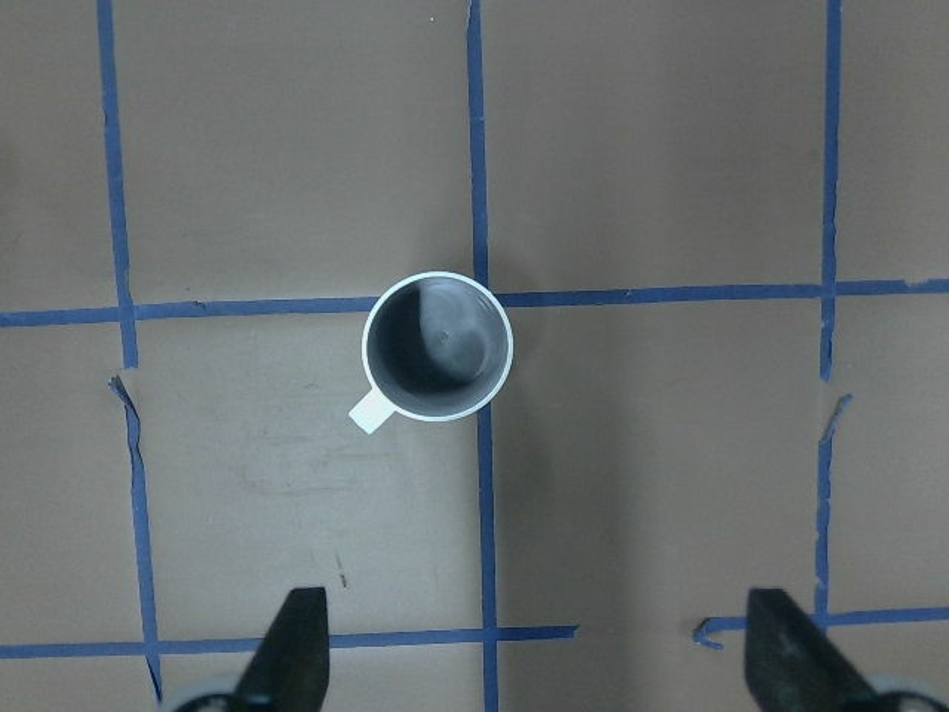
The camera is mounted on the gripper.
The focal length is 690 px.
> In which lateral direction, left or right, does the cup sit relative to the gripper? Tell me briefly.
The cup? left.
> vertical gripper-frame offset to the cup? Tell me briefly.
Moving 39mm up aligns it.
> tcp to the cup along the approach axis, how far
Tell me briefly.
Looks like 317mm.
